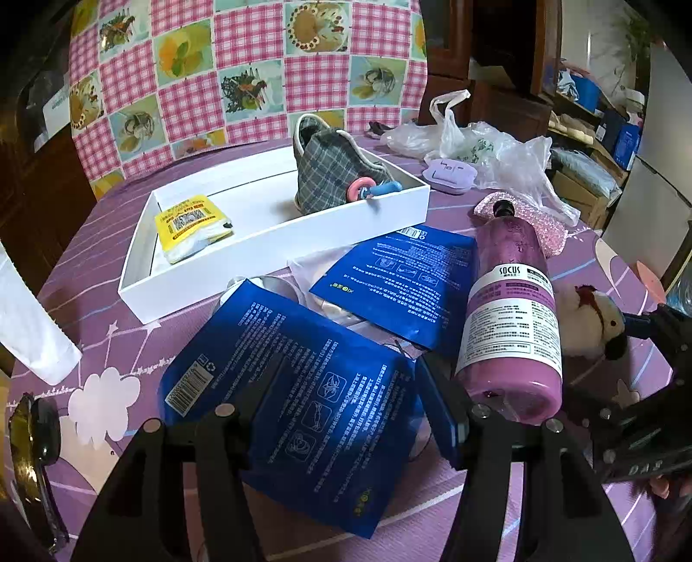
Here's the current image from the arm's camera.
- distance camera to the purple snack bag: not in frame
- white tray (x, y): (277, 229)
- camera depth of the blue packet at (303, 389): 121 millimetres
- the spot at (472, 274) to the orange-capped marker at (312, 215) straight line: no orange-capped marker in this image
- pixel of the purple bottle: (510, 311)
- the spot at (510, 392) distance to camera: 88 millimetres
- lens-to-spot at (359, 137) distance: 454 millimetres
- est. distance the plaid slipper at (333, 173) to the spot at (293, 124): 394 millimetres
